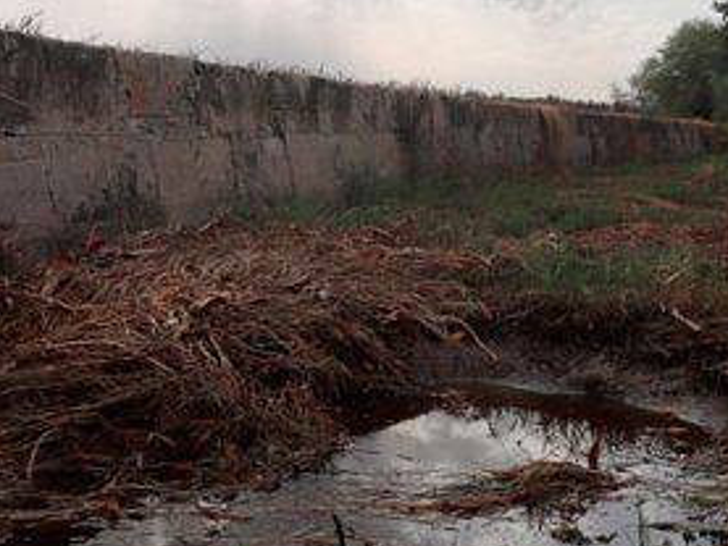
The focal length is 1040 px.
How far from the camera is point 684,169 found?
14.9 m

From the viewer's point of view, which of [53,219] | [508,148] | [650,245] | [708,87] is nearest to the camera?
[53,219]

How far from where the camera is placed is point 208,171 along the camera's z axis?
6.55 meters

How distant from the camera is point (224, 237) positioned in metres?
5.46

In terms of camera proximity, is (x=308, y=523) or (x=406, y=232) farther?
(x=406, y=232)

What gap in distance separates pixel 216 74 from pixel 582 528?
4769 millimetres

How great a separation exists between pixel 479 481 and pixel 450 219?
168 inches

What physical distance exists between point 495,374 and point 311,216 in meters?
2.55

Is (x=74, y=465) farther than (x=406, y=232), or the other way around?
(x=406, y=232)

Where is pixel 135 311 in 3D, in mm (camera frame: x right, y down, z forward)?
(-847, 136, 3952)

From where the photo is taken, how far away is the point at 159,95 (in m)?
6.07

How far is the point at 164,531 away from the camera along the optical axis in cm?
269

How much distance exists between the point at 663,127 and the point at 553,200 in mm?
10091

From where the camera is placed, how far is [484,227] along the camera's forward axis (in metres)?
6.89

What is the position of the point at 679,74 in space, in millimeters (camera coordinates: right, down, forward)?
(8835, -5551, 28230)

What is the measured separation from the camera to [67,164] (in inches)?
203

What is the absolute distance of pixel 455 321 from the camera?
4537 mm

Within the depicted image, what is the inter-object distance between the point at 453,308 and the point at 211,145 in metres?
2.55

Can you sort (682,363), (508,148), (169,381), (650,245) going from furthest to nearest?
1. (508,148)
2. (650,245)
3. (682,363)
4. (169,381)

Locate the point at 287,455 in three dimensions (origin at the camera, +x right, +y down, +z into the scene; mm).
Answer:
(-227, 556, 3253)

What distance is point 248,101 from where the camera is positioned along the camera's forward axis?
713 cm

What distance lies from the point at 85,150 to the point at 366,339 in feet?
6.67
